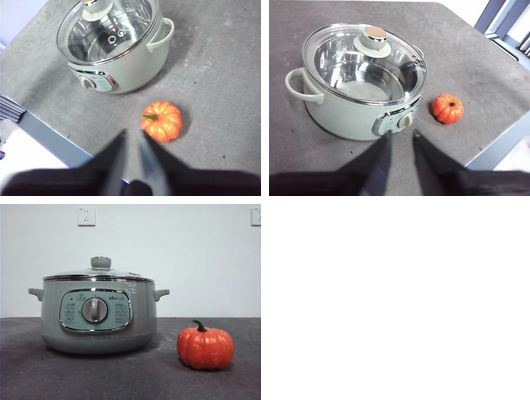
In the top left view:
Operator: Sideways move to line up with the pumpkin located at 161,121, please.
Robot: 5.3 cm to the right
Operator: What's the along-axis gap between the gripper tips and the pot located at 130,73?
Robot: roughly 25.9 cm
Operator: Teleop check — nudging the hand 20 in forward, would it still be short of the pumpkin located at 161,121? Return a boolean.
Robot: false
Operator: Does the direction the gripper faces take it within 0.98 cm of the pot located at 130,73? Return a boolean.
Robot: false
